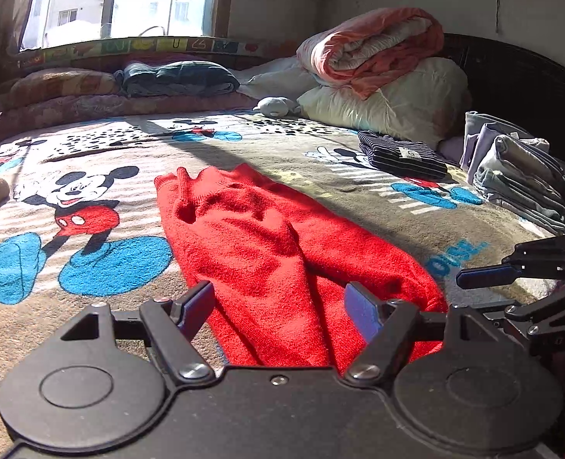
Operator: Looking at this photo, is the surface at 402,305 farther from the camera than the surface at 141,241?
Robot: no
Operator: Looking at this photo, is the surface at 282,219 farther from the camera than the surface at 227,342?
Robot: yes
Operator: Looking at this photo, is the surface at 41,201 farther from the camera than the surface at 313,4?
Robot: no
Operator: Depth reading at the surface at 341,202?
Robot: 40.4 cm
